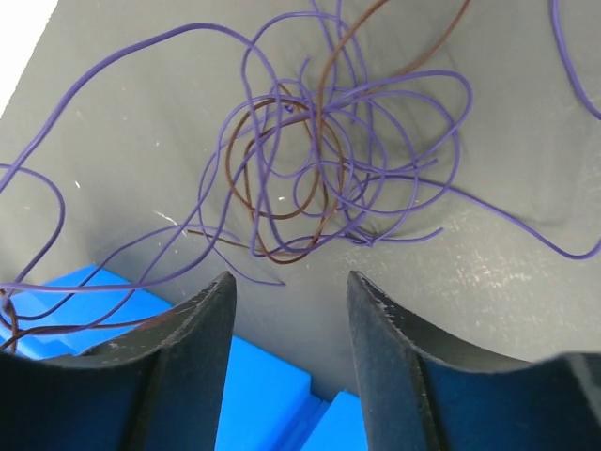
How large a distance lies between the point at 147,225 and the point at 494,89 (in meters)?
0.289

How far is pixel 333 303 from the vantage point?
9.99 inches

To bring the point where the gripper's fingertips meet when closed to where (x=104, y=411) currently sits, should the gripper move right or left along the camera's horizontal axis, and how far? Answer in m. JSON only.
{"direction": "left", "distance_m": 0.024}

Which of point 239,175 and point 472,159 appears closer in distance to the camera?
point 472,159

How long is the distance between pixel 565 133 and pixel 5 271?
71.6 cm

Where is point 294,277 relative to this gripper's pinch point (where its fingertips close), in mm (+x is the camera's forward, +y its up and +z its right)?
(115, -15, -1)

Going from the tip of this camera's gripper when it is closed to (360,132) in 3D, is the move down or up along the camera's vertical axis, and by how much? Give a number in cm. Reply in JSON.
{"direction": "up", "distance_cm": 7.3}

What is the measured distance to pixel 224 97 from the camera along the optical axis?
244 millimetres

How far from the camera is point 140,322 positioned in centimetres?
32.6

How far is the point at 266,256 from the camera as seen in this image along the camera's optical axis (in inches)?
10.69

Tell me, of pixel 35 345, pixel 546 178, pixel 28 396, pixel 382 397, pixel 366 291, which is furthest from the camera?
pixel 35 345

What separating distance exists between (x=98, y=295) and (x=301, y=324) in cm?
21.4

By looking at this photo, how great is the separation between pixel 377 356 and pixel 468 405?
0.046 meters

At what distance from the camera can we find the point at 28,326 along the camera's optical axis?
308 millimetres

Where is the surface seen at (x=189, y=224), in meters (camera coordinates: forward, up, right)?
(0.304, 0.004, -0.092)

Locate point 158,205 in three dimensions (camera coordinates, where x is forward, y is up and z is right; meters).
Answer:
(0.317, 0.020, -0.123)

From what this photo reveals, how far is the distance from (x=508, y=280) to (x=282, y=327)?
0.539ft

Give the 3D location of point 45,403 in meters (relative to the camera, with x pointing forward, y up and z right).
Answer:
(0.040, -0.019, -0.028)

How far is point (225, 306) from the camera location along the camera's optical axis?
0.403 ft

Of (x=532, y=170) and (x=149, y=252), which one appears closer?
(x=532, y=170)

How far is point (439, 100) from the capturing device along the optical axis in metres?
0.179

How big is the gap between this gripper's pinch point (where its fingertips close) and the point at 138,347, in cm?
7.9

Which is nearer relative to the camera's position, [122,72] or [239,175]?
[239,175]

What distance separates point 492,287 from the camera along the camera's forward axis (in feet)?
0.639

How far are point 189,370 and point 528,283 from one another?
0.571 feet

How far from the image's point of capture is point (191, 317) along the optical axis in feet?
0.312

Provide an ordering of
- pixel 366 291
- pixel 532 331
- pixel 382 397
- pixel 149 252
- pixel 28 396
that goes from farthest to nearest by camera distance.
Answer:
pixel 149 252
pixel 532 331
pixel 366 291
pixel 382 397
pixel 28 396
